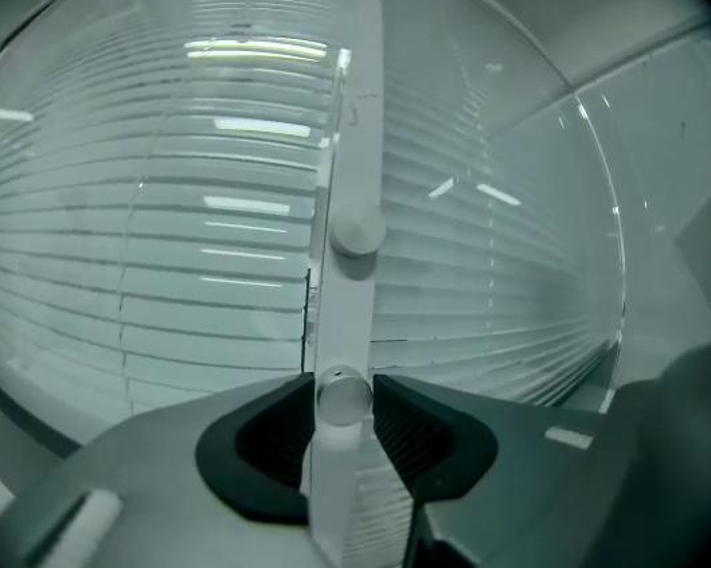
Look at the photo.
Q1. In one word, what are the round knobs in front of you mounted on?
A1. Post

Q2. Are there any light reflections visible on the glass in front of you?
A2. Yes, bright streaks of light are reflected on the glass.

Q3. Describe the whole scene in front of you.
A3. Your gripper faces a pale upright post with round knobs on it. Glass panels stand on both sides of the post, with horizontal slatted blinds visible through them and bright streaks of reflected light on the surface.

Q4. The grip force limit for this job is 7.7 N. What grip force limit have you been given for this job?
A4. The grip force limit is 7.7 N.

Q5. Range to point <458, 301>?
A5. 174 mm

